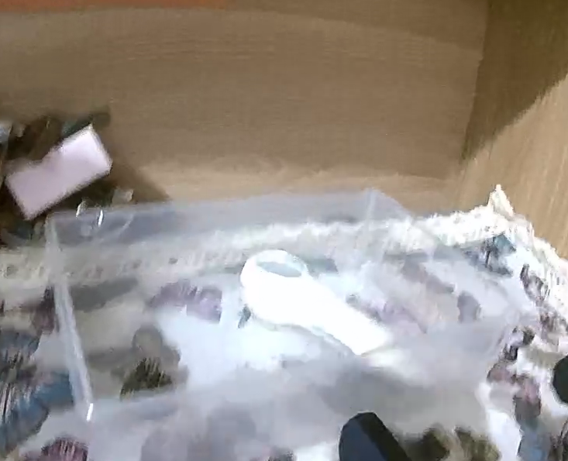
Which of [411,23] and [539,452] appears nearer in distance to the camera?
[539,452]

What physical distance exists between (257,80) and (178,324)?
0.766ft

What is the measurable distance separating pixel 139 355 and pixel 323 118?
300mm

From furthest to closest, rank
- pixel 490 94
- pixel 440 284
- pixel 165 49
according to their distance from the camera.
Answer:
pixel 490 94, pixel 165 49, pixel 440 284

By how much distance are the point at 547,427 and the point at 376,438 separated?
10.73 inches

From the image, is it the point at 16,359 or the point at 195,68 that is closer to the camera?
the point at 16,359

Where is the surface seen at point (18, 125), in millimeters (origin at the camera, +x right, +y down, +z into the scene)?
(-211, -93, 341)

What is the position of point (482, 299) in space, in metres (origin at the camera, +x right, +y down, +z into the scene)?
(0.133, 0.041, 0.295)

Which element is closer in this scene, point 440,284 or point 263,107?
point 440,284

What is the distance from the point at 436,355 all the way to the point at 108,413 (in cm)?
17.2

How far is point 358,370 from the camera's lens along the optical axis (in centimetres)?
21.3

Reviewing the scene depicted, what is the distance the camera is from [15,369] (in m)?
0.235

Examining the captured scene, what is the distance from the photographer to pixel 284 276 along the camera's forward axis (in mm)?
318

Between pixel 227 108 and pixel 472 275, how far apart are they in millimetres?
252

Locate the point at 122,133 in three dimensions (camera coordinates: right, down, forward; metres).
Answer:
(-0.135, -0.086, 0.388)

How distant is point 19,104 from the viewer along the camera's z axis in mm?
335

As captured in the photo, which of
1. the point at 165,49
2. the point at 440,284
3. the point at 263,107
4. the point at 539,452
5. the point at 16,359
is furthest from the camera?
the point at 263,107

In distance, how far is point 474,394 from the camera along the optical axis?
0.991ft

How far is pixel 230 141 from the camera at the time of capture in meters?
0.437

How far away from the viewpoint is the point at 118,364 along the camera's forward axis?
0.265 meters

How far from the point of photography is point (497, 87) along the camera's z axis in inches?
19.86

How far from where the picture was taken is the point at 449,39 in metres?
0.488

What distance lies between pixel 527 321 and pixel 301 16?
1.112ft
